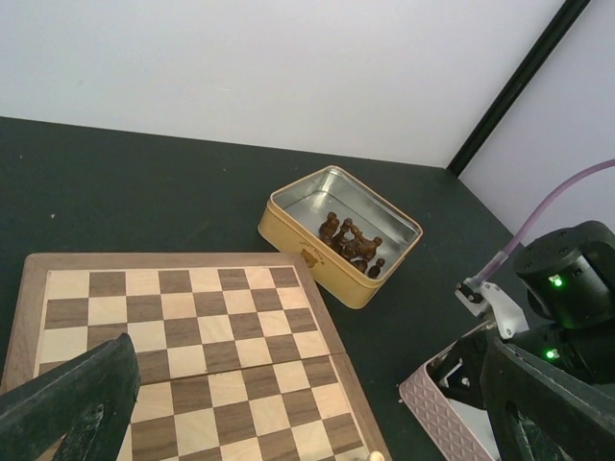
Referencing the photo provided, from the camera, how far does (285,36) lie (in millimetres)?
593

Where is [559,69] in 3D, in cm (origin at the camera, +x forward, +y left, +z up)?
(77.5, -52.3, 34.1)

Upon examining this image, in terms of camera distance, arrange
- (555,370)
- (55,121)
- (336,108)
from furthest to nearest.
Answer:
(336,108), (55,121), (555,370)

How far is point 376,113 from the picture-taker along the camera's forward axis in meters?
0.773

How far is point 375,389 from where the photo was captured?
1.324ft

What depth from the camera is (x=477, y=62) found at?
2.540ft

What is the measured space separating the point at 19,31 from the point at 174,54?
0.601 feet

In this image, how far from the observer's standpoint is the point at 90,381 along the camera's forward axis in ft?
0.250

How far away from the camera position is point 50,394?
65 mm

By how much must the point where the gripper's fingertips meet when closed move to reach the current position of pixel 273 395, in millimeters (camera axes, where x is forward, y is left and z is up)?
(236, 32, -110)

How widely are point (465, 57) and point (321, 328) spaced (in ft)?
2.137

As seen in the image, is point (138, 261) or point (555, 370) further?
point (138, 261)

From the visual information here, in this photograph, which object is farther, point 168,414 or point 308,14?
point 308,14

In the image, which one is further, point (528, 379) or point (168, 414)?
point (168, 414)

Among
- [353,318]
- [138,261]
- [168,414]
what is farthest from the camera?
[353,318]

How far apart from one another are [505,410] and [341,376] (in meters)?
0.305

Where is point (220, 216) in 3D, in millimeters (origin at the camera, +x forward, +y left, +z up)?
(513, 120, 22)

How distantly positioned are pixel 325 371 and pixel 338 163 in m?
0.489

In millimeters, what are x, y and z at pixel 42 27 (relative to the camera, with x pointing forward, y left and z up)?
(469, 335, 259)

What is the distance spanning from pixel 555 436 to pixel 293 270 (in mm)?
391

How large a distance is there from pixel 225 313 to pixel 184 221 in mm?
162

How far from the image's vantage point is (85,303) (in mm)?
330

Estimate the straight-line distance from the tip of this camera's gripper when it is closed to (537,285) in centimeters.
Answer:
26.1

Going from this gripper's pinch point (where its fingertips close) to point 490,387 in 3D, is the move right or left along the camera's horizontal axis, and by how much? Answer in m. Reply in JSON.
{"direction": "right", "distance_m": 0.044}

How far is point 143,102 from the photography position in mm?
582

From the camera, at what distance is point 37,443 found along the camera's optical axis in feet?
0.206

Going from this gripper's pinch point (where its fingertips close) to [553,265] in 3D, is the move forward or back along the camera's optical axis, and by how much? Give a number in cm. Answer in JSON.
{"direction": "forward", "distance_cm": 18.1}
